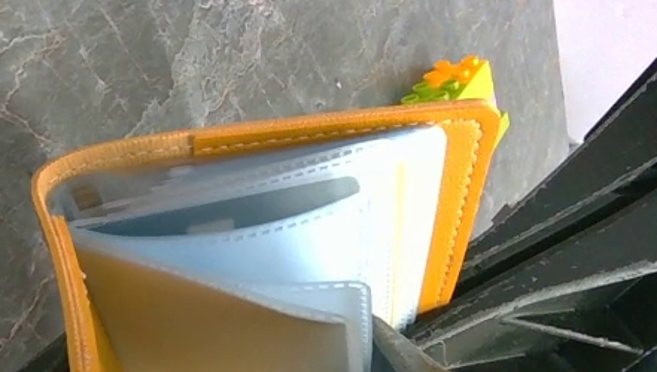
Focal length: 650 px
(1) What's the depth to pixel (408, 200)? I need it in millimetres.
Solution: 126 mm.
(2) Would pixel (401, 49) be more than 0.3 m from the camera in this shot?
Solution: Yes.
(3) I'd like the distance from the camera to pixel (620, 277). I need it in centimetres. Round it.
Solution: 16 cm.
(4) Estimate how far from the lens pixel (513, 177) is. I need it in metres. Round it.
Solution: 0.53 m.
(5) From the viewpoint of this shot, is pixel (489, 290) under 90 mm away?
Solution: No.
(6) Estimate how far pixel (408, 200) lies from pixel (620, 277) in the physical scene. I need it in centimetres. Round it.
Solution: 7 cm.
